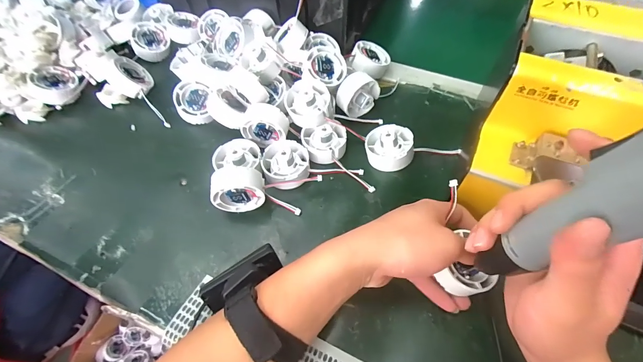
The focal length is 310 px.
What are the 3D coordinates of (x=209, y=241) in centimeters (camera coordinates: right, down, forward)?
(-11.8, 6.4, 33.3)

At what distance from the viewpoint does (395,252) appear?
0.228 metres

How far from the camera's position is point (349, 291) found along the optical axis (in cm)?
23.9

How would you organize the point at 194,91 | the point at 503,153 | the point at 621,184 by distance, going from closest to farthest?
the point at 621,184 → the point at 503,153 → the point at 194,91

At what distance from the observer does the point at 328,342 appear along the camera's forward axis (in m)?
0.267

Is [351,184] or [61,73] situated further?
[61,73]

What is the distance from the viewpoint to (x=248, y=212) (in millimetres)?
352

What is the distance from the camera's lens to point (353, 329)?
273 mm

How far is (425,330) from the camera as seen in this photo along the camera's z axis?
0.906ft

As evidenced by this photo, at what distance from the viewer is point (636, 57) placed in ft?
0.898

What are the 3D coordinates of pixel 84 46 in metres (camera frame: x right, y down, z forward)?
(-0.350, -0.199, 0.466)

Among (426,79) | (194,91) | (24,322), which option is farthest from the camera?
(24,322)

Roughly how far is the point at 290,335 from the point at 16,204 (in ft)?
1.280

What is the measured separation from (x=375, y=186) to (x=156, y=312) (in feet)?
0.822

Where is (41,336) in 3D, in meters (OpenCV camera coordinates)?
(-0.653, 0.362, 0.733)

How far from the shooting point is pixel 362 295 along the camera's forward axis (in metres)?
0.288

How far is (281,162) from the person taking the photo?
0.359 meters

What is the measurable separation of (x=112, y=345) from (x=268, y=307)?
0.777 metres

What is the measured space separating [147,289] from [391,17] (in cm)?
81.9

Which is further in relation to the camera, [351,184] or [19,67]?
[19,67]

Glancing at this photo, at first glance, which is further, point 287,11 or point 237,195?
point 287,11

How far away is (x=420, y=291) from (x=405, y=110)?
0.239 meters

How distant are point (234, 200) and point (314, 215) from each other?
0.287 ft
